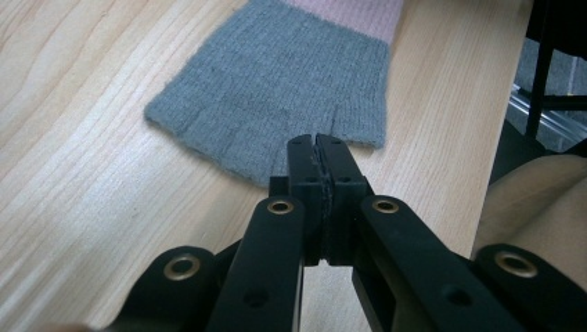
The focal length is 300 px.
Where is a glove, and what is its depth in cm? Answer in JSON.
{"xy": [281, 79], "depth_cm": 16.0}
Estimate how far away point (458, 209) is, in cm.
16.3
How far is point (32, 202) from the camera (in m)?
0.126
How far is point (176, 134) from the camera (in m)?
0.144
